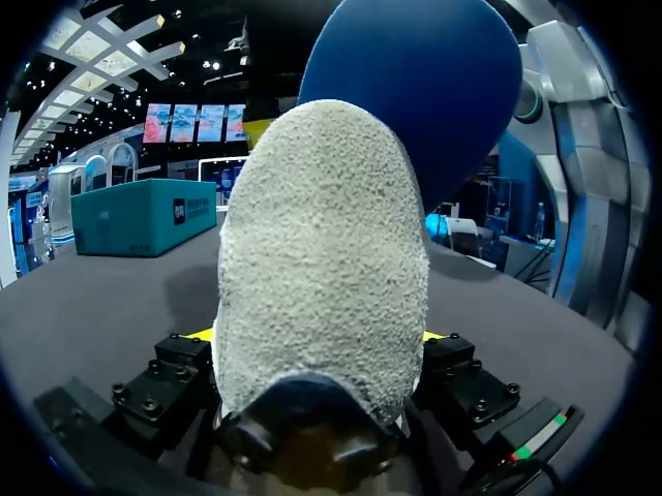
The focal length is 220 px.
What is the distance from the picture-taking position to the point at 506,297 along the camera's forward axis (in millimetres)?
209

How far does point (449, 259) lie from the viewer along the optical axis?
0.371m

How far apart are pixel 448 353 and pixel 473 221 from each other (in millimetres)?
2104

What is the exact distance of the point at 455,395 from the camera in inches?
1.70

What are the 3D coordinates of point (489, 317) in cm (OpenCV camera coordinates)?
(17.2, 7.3, 17.0)

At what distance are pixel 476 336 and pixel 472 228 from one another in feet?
6.380

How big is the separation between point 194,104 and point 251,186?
224.36 inches

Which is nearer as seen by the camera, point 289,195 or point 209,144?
point 289,195

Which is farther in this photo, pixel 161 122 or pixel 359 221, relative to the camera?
pixel 161 122

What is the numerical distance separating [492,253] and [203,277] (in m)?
2.424

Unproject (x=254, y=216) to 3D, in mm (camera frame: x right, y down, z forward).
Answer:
(-16, -7, 49)

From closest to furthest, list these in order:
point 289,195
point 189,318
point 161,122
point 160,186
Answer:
point 289,195 → point 189,318 → point 160,186 → point 161,122

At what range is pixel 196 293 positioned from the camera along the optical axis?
209 mm

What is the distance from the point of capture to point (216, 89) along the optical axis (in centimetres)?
355.9

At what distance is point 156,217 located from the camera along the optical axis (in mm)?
302

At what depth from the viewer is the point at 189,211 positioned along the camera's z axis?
44.3cm

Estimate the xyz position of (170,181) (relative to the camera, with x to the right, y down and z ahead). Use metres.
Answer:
(-0.300, -0.129, 0.338)

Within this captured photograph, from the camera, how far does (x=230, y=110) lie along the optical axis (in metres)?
4.016

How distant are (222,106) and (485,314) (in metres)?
5.613

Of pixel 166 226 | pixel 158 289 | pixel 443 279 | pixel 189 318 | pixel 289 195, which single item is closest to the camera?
pixel 289 195

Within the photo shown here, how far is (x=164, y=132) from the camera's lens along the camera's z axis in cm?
352.8

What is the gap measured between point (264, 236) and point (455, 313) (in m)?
0.215

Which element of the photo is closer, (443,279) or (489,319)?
(489,319)
